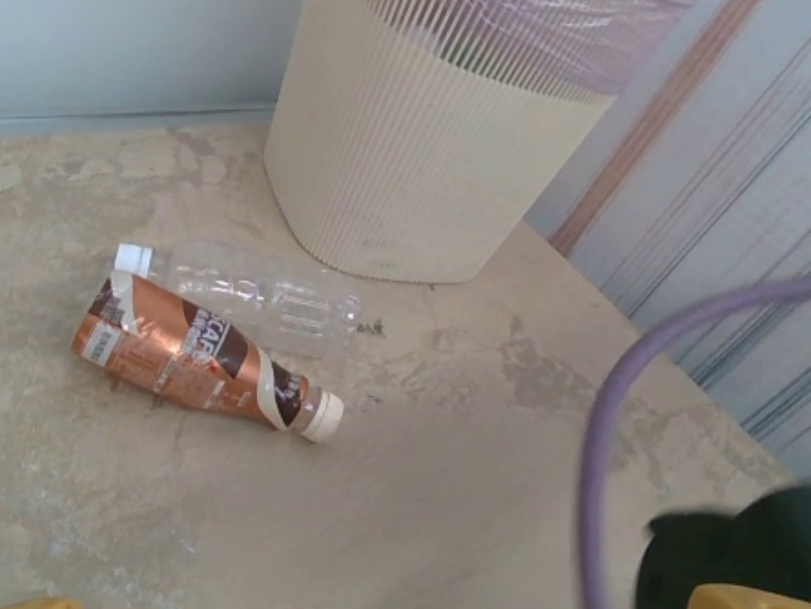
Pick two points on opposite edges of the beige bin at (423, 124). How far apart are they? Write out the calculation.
Real size: about 23.7 cm
Opposite edges: (289, 67), (576, 145)
Size in pixels = sqrt((576 - 289)^2 + (145 - 67)^2) = 297 px
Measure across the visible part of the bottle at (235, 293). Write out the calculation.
Real size: about 16.1 cm
Opposite edges: (115, 268), (360, 319)
Size in pixels = sqrt((360 - 115)^2 + (319 - 268)^2) = 250 px
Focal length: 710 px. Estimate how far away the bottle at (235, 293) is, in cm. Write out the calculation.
Depth = focal length * real size / size in pixels = 710 * 16.1 / 250 = 45.7 cm
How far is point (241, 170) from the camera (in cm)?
64.0
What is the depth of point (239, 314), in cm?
45.8
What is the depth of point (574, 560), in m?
0.492
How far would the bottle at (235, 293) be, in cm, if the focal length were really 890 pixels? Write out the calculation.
Depth = focal length * real size / size in pixels = 890 * 16.1 / 250 = 57.3 cm
